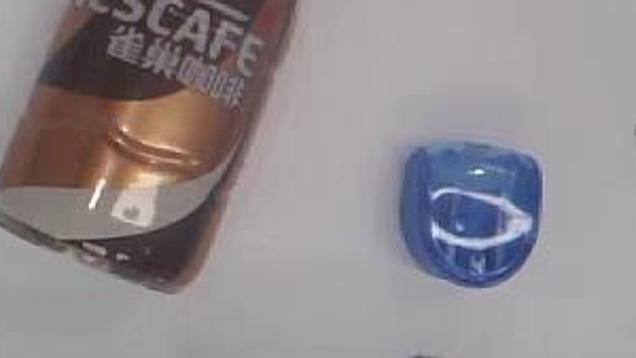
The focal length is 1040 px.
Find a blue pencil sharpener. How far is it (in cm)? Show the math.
Pixel: (469, 195)
Edges: (471, 145), (471, 287)
Size in pixels = 287 - 145 = 142 px
Actual size ≈ 4.0 cm
Depth = focal length · actual size / size in pixels = 1040 · 4.0 / 142 = 29.3 cm
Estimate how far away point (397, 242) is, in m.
0.310
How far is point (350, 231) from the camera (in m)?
0.308
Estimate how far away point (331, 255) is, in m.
0.308
